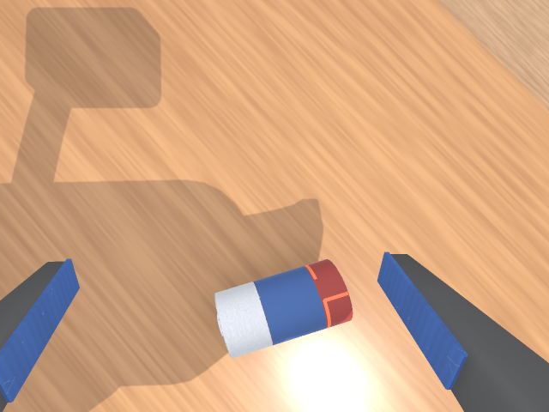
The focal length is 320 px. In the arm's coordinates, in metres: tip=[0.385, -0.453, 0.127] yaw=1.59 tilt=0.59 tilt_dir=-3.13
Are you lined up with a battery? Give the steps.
Battery: at (282, 307)
Spot straight below the gripper: (228, 261)
Error right in the image ~ 0.021 m
Error up in the image ~ -0.015 m
Image right, in the arm's axes = (cos(yaw), sin(yaw)) = (cos(1.59), sin(1.59)) = (-0.019, 1.000)
Image up, in the arm's axes = (-sin(yaw), cos(yaw)) = (-1.000, -0.019)
Move = error right * image right + error up * image up = 0.021 * (-0.019, 1.000) + (-0.015) * (-1.000, -0.019) = (0.015, 0.021) m
New position = tip + move = (0.385, -0.453) + (0.015, 0.021) = (0.400, -0.432) m
Length of the move = sqrt(0.015**2 + 0.021**2) = 0.026 m
Lined up (within 0.02 m)? 0.026 >= 0.02, so no
